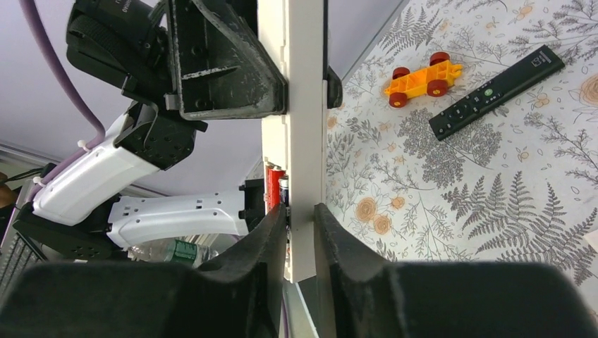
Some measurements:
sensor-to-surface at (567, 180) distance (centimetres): 30
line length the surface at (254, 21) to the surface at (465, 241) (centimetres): 32
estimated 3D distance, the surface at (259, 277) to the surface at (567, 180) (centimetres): 36
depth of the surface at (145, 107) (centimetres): 30
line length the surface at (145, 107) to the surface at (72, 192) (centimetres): 15
